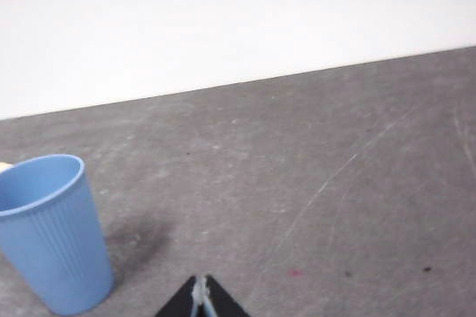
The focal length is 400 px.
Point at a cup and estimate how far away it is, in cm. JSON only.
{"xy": [36, 209], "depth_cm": 25.0}
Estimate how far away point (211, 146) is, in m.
0.526
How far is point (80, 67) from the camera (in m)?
0.757
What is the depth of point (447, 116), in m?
0.449
